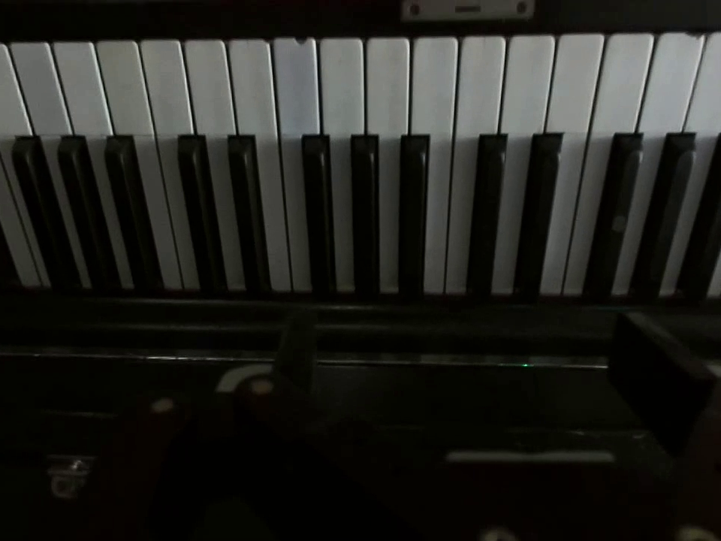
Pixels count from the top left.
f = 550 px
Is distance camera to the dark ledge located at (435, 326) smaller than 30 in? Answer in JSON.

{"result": true}

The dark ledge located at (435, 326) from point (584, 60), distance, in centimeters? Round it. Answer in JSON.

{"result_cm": 16}

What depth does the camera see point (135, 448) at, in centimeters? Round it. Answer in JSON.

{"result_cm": 10}

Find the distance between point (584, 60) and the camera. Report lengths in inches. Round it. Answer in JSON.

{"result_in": 11}

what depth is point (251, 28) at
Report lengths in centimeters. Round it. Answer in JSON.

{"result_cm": 30}

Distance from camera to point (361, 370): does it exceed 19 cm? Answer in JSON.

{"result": true}

